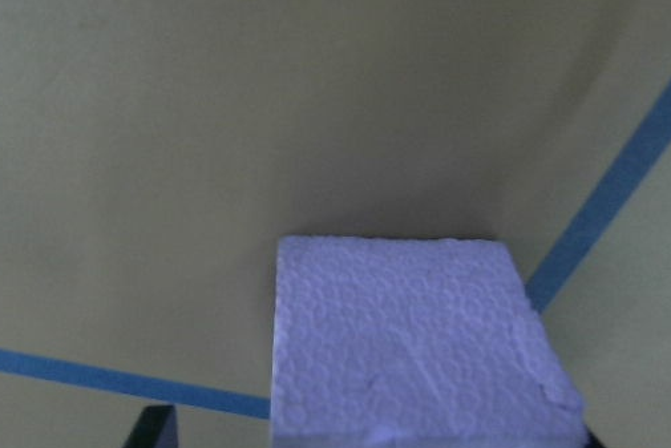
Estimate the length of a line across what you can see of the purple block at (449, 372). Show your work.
Physical size ≈ 5.9 cm
Endpoints: (273, 372), (565, 372)
Apparent size = 565 - 273 = 292 px
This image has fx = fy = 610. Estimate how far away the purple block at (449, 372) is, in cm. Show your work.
Distance from the camera = focal length × physical size / apparent size = 610 × 5.9 / 292 = 12.3 cm
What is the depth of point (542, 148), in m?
0.146
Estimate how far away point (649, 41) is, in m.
0.132
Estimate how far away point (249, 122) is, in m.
0.141
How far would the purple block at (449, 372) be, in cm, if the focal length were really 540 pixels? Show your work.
Distance from the camera = focal length × physical size / apparent size = 540 × 5.9 / 292 = 10.9 cm
